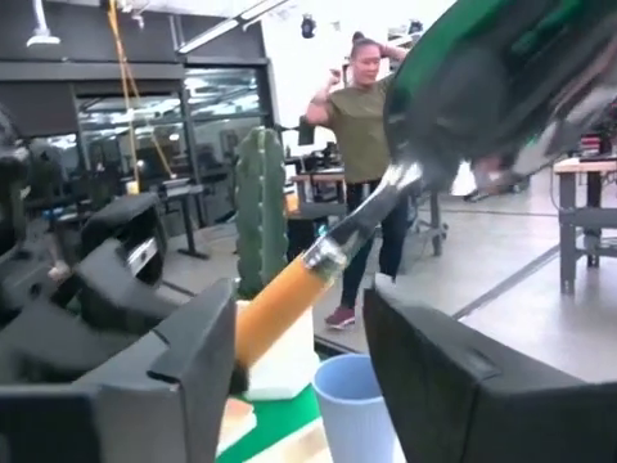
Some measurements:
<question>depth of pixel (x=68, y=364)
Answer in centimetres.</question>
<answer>13.1</answer>
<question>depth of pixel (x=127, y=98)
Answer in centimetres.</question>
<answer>504.7</answer>
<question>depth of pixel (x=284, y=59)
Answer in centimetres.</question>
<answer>594.3</answer>
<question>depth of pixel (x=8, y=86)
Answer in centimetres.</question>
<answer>436.5</answer>
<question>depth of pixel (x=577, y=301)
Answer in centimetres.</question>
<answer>267.2</answer>
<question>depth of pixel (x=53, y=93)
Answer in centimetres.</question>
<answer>460.3</answer>
